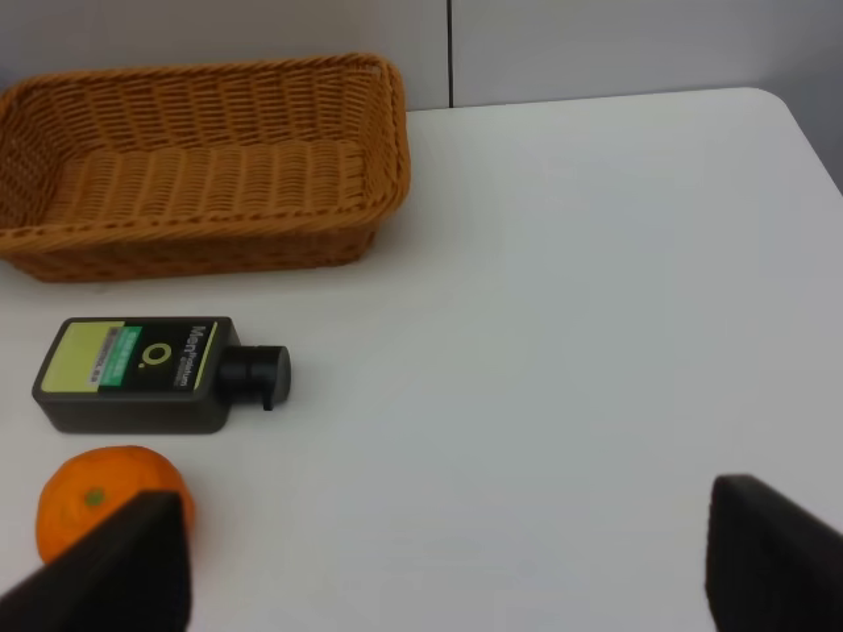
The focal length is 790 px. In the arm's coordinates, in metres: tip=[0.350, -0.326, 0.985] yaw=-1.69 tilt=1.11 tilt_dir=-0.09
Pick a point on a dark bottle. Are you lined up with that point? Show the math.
Dark bottle: pixel (115, 375)
Spot straight below the gripper: below the picture
Error right in the picture ≈ -0.182 m
Error up in the picture ≈ 0.205 m
Picture right, in the arm's axes = (cos(yaw), sin(yaw)) = (cos(-1.69), sin(-1.69)) = (-0.119, -0.993)
Picture up, in the arm's axes = (-sin(yaw), cos(yaw)) = (0.993, -0.119)
Move = error right · picture right + error up · picture up = -0.182 · (-0.119, -0.993) + 0.205 · (0.993, -0.119) = (0.225, 0.156) m
Target = tip + move = (0.350, -0.326) + (0.225, 0.156) = (0.575, -0.170) m
Distance to move = √(0.225² + 0.156²) = 0.274 m
Lined up (within 0.02 m)? 0.274 ≥ 0.02, so no
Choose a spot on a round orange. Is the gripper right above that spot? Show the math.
Round orange: pixel (100, 479)
Spot straight below the gripper: below the picture
Error right in the picture ≈ -0.165 m
Error up in the picture ≈ 0.133 m
Picture right, in the arm's axes = (cos(yaw), sin(yaw)) = (cos(-1.69), sin(-1.69)) = (-0.119, -0.993)
Picture up, in the arm's axes = (-sin(yaw), cos(yaw)) = (0.993, -0.119)
Move = error right · picture right + error up · picture up = -0.165 · (-0.119, -0.993) + 0.133 · (0.993, -0.119) = (0.152, 0.148) m
Target = tip + move = (0.350, -0.326) + (0.152, 0.148) = (0.502, -0.178) m
Distance to move = √(0.152² + 0.148²) = 0.212 m
Lined up (within 0.02 m)? 0.212 ≥ 0.02, so no
